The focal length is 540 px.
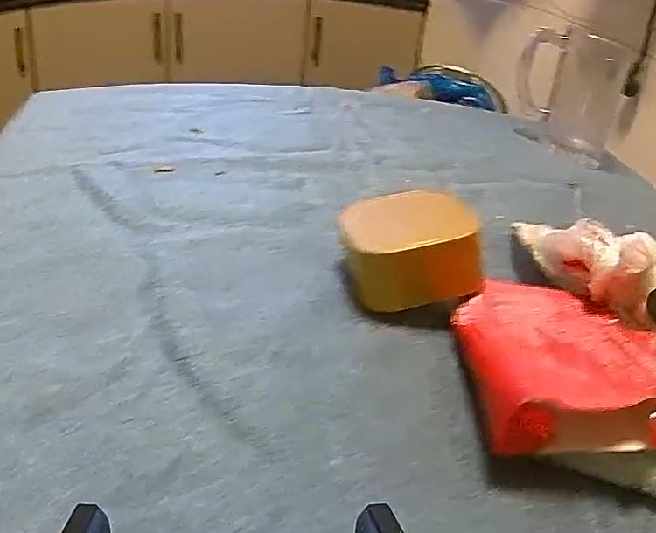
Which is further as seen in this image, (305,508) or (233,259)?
(233,259)

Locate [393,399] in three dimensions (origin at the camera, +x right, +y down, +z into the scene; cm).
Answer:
(2.7, 5.3, 21.1)

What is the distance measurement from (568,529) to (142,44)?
1.44 meters

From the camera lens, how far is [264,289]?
0.846 feet

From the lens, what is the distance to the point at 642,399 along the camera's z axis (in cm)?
16.6

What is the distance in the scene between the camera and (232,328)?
23.1 cm

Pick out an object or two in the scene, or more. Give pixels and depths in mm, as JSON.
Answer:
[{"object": "red packet", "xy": [561, 363], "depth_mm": 193}, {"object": "plastic bag", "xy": [605, 258], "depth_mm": 238}, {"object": "tan box", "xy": [413, 249], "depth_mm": 235}]

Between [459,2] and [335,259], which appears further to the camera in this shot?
[459,2]

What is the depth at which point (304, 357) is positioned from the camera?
223 mm

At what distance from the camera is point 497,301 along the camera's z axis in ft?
0.80

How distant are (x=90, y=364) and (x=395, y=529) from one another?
0.485 ft

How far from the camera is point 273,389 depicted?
0.20 meters

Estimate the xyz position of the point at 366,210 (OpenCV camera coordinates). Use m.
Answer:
(0.020, -0.029, 0.274)

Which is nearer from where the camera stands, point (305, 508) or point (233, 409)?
point (305, 508)

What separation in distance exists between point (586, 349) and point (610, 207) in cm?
32.2

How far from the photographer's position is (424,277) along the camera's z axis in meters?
0.24

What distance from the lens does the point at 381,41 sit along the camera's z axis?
1454mm

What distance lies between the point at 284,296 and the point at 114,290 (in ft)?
0.27
